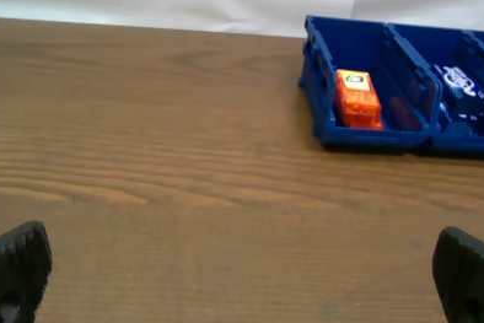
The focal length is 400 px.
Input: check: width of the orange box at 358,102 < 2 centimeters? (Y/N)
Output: N
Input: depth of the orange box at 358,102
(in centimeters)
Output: approximately 39.3 centimeters
